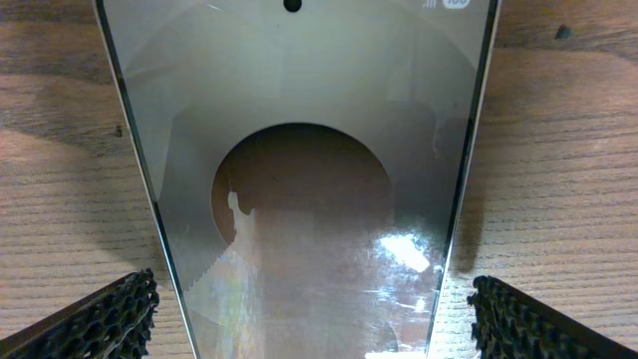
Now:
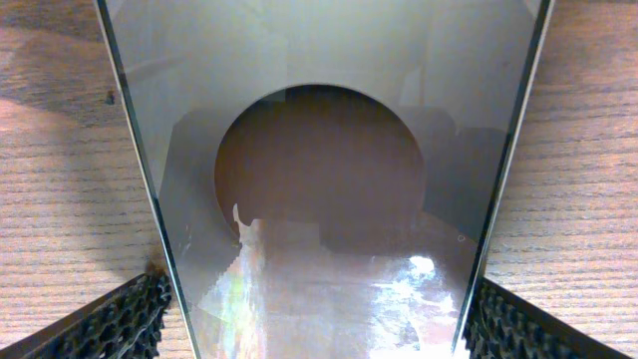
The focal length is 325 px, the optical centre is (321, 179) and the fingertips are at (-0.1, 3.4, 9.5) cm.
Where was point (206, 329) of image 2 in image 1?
[205, 333]
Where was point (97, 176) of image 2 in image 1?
[106, 198]
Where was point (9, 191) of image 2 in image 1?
[26, 213]
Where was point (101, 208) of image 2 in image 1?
[109, 227]
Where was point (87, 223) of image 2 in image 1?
[97, 240]
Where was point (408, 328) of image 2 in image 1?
[386, 328]
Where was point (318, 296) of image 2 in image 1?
[307, 300]
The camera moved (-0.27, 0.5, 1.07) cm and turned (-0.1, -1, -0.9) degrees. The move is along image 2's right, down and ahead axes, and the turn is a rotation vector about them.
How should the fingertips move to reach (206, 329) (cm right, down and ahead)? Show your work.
Match in image 1: (205, 333)
Lens distortion: small
With the camera's turn undone = (205, 333) rotated by (0.1, 1, 0.9) degrees = (209, 330)
Parallax in x = 209 - 206 = 3 px, too small to triangulate
Depth ~ 9.4 cm
Right of the camera = (x - centre x) * depth / focal length = (206 - 321) * 9.4 / 325 = -3.3 cm
Down from the camera = (y - centre y) * depth / focal length = (329 - 179) * 9.4 / 325 = 4.3 cm
From the fingertips = (right, down, depth) - fingertips = (-3.3, 4.3, 9.4) - (-0.1, 3.4, 9.5) = (-3.2, 0.9, -0.1) cm
Between the fingers? maybe
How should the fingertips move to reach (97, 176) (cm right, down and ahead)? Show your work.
Match in image 1: (106, 198)
Lens distortion: small
With the camera's turn undone = (106, 198) rotated by (0.1, 1, 0.9) degrees = (114, 194)
Parallax in y = 194 - 176 = 18 px
Pixels from centre = 194 - 179 = 15 px
Depth = (focal length * move down - pixels from centre * move ahead) / parallax = (325 * 0.5 - 15 * 1.07) / 18 = (162.5 - 16.05) / 18 = 146.45 / 18 = 8.1 cm
Right of the camera = (x - centre x) * depth / focal length = (97 - 321) * 8.1 / 325 = -5.6 cm
Down from the camera = (y - centre y) * depth / focal length = (176 - 179) * 8.1 / 325 = -0.1 cm
From the fingertips = (right, down, depth) - fingertips = (-5.6, -0.1, 8.1) - (-0.1, 3.4, 9.5) = (-5.5, -3.5, -1.4) cm
Between the fingers? no
